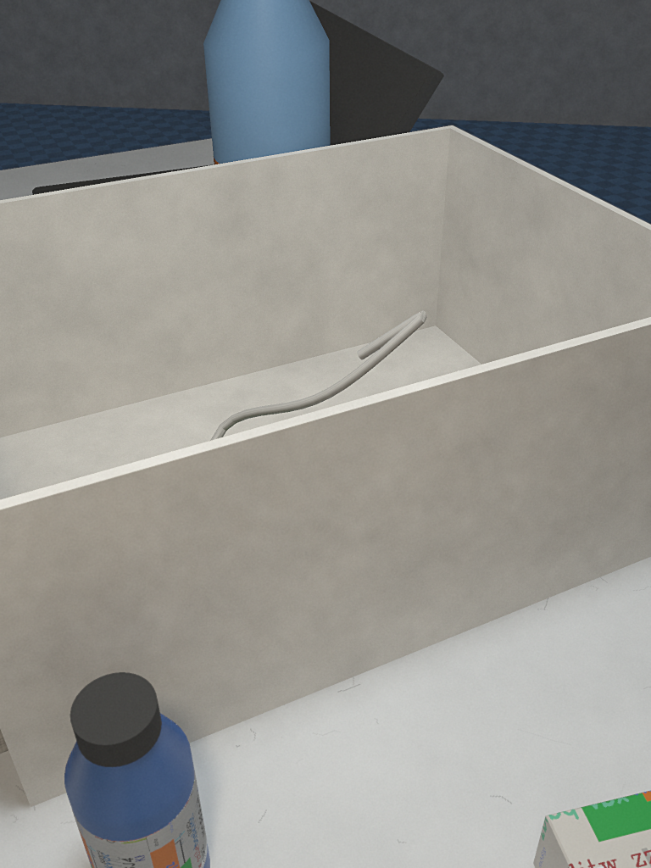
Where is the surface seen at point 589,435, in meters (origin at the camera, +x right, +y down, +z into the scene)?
(0.130, 0.001, 0.425)

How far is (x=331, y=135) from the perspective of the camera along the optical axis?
841 mm

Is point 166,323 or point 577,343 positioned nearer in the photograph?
point 577,343

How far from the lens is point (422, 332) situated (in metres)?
0.730

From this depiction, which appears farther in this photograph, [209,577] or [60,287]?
[60,287]

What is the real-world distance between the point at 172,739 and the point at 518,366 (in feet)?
0.683

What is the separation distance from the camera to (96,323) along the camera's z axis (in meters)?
0.600

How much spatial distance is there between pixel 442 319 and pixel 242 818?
1.491 feet

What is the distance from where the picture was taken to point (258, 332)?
0.664m

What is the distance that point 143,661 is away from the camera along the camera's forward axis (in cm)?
37.3

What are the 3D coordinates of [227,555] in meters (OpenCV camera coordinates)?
(-0.041, 0.051, 0.360)

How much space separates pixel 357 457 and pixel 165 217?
295 mm

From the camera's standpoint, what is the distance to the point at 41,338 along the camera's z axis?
58.9cm

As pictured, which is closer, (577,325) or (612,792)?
(612,792)

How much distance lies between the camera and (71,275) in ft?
1.884

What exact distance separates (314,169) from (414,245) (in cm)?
11.4

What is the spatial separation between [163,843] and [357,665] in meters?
0.151

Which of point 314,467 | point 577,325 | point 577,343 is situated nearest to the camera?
point 314,467

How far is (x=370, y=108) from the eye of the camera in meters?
0.796

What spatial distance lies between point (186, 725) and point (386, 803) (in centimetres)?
10.0

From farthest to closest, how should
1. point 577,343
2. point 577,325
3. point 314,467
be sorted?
point 577,325
point 577,343
point 314,467

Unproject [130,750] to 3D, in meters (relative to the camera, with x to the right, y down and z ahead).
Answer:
(-0.067, 0.108, 0.294)

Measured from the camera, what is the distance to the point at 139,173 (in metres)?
1.062
